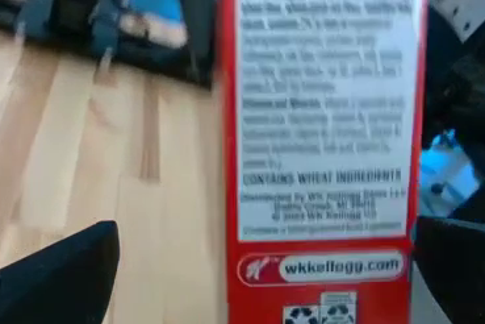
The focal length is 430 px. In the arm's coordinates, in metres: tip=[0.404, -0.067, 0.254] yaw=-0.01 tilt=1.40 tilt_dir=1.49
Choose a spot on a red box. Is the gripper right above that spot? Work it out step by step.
Red box: at (322, 21)
Going straight down, the gripper lands at: (254, 257)
Gap right in the picture ≈ -0.006 m (measured parallel to the ground, though from here the point appears right of the landing spot)
Gap up in the picture ≈ 0.024 m
Picture right, in the arm's axes = (cos(yaw), sin(yaw)) = (cos(-0.01), sin(-0.01)) = (1.000, -0.010)
Picture up, in the arm's axes = (-sin(yaw), cos(yaw)) = (0.010, 1.000)
Move = gap right × picture right + gap up × picture up = -0.006 × (1.000, -0.010) + 0.024 × (0.010, 1.000) = (-0.006, 0.024) m
New position = tip + move = (0.404, -0.067) + (-0.006, 0.024) = (0.398, -0.043) m
Distance to move = √((-0.006)² + 0.024²) = 0.025 m
Lined up (within 0.02 m)? 0.025 ≥ 0.02, so no
